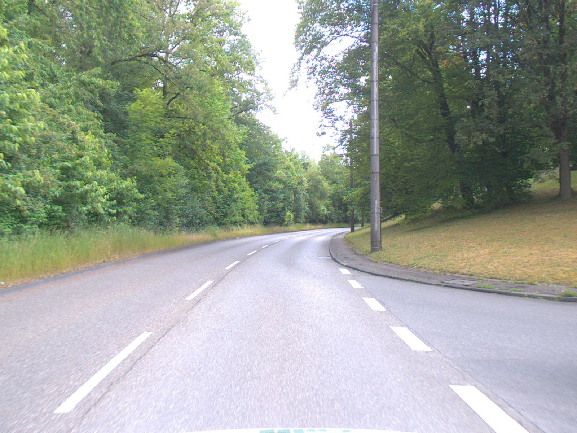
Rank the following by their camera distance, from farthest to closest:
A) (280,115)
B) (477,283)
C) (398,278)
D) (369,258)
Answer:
(280,115) → (369,258) → (398,278) → (477,283)

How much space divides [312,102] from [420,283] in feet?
56.6

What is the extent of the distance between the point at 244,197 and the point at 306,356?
149ft

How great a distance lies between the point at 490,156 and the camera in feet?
89.2

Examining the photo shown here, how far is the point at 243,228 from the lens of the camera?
4761 cm

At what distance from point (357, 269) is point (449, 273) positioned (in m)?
3.25

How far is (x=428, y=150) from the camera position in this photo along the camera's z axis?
1053 inches

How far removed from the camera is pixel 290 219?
3122 inches

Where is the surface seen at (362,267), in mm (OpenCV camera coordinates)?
(2151, 1424, 17070)

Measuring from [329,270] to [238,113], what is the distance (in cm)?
4776

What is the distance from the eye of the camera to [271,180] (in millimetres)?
65038

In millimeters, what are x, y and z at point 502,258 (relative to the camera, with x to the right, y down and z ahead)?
(5425, 1005, 14926)

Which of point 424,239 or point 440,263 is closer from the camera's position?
point 440,263

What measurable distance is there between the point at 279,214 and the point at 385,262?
5349 centimetres

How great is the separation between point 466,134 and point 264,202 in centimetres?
3843

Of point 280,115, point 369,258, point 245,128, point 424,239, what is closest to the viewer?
point 369,258

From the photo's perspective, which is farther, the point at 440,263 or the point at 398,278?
the point at 440,263

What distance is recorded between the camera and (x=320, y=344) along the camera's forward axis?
718 cm

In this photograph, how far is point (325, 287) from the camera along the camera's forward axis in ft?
42.4

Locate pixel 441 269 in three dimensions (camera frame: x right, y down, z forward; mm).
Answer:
(3979, 1316, 15283)

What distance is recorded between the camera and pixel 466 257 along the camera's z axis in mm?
15838

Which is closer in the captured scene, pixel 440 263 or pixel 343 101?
pixel 440 263

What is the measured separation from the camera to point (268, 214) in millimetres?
64005
